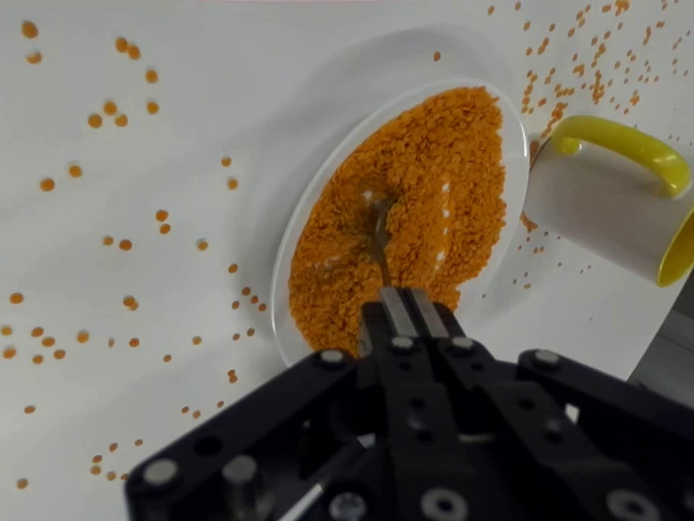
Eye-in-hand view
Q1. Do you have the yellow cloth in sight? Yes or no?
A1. No.

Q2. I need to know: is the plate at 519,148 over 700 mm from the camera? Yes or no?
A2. No.

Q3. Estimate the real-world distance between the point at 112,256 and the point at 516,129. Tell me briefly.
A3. approx 222 mm

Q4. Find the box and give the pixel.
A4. I can't see the box here.

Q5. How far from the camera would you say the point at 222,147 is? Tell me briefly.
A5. About 195 mm.

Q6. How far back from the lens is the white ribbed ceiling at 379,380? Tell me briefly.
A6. I don't see a white ribbed ceiling.

